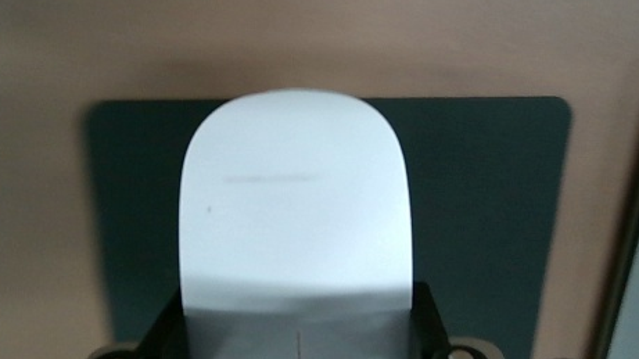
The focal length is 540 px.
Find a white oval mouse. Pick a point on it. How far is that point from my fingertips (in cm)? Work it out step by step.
Where the fingertips would meet: pixel (304, 307), depth ≈ 16.4 cm
White oval mouse: pixel (295, 215), depth ≈ 13.8 cm
Forward = object depth - fingertip depth = 13.8 - 16.4 = -2.6 cm
Right of the fingertips ≈ -0.1 cm
Down from the fingertips ≈ -3.4 cm
Straight-line distance = sqrt(forward^2 + right^2 + down^2) = sqrt((-2.6)^2 + (-0.1)^2 + (-3.4)^2) = 4.3 cm
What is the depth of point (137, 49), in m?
0.20
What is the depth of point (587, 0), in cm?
22.0
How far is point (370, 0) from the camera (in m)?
0.21
